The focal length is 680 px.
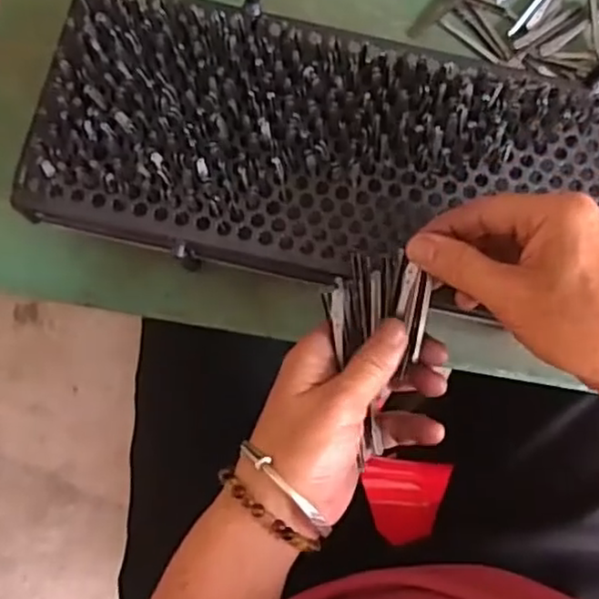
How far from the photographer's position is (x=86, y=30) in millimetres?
382

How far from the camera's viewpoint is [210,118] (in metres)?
0.375

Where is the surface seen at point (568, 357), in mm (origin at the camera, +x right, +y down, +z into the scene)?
(117, 25, 286)

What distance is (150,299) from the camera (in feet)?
1.456

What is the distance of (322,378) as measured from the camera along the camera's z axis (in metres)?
0.335

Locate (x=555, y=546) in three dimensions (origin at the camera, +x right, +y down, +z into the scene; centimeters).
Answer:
(17.6, 16.8, 45.2)

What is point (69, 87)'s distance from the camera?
0.376 metres

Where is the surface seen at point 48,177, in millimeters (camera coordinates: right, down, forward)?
(-135, -67, 380)

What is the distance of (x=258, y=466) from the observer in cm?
30.8

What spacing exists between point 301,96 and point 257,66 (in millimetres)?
30

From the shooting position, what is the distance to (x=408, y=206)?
1.251ft

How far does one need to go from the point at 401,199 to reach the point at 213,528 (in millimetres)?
199

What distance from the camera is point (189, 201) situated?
0.378 meters

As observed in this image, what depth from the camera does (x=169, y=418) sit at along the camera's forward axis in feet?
1.791

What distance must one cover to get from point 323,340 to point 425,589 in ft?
0.530

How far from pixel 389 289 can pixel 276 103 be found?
118 mm

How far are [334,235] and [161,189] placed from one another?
9.8 cm

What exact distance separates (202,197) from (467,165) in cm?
15.0
